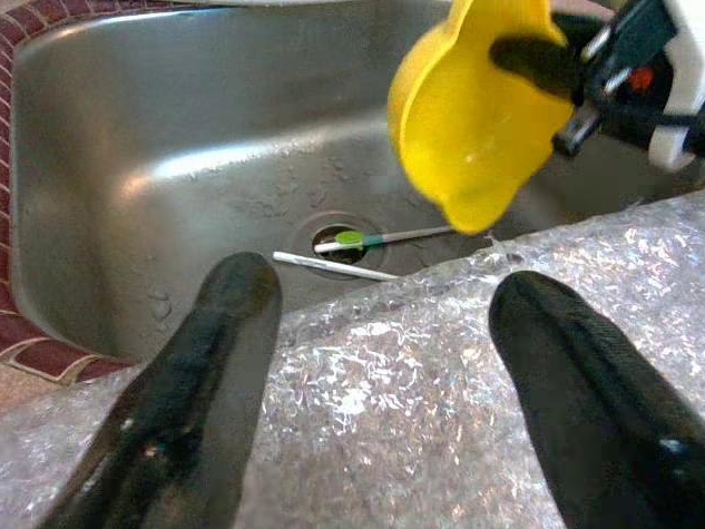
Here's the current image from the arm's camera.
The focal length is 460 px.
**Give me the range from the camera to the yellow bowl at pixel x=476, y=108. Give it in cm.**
26.9 cm

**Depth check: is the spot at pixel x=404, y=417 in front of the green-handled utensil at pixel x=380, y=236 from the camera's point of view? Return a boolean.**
true

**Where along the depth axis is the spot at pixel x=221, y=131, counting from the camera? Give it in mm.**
429 mm

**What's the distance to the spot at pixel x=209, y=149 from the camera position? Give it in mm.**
430 mm

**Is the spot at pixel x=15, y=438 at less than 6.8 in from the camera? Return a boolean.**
true

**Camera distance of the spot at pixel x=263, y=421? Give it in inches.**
4.5 in

